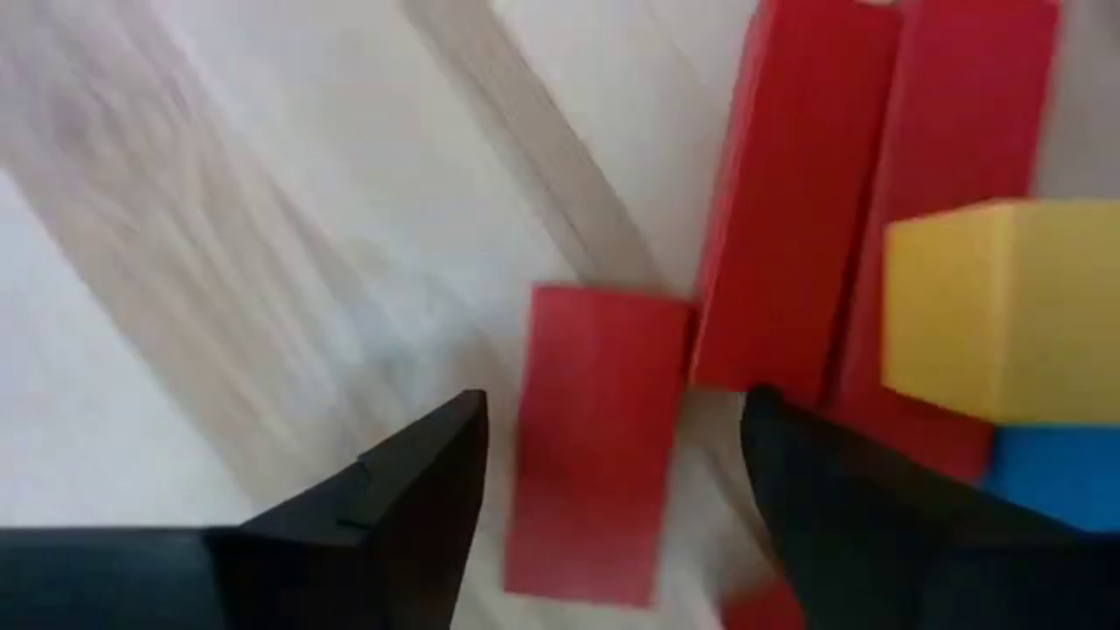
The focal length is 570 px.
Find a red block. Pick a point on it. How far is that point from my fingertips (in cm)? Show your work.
Where the fingertips would meet: at (617, 419), depth ≈ 11.0 cm
Red block: at (592, 436), depth ≈ 10.1 cm
Ahead = object depth − fingertip depth = 10.1 − 11.0 = -0.9 cm
Right of the fingertips ≈ -0.5 cm
Down from the fingertips ≈ 0.2 cm
Straight-line distance = √(ahead² + right² + down²) = √((-0.9)² + (-0.5)² + 0.2²) = 1.0 cm
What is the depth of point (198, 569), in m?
0.035
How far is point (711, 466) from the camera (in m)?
0.112
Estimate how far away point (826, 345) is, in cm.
9.8
